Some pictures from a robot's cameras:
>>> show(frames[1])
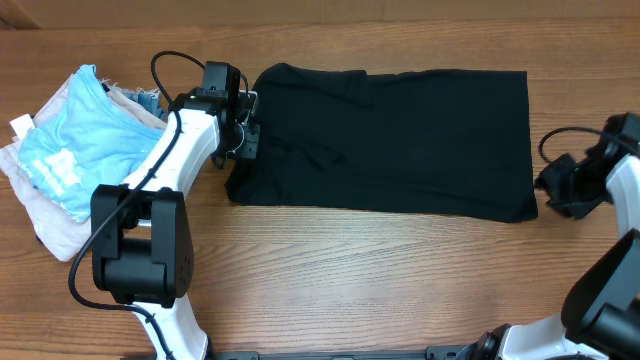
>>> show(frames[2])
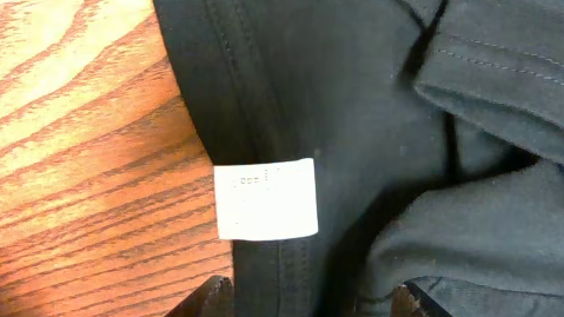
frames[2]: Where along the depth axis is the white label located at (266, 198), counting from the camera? 13 cm.
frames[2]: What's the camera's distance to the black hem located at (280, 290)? 14 cm.
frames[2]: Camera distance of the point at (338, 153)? 13 cm.
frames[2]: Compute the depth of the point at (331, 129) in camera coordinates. 13 cm.
